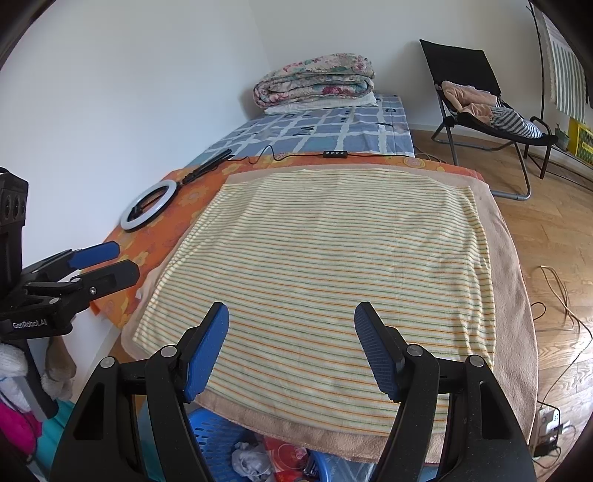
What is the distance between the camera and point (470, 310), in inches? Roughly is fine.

Around 8 in

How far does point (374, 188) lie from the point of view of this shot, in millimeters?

Around 415 mm

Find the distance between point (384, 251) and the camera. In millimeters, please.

Around 314 mm

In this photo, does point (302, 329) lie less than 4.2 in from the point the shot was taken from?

No

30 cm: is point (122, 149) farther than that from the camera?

Yes

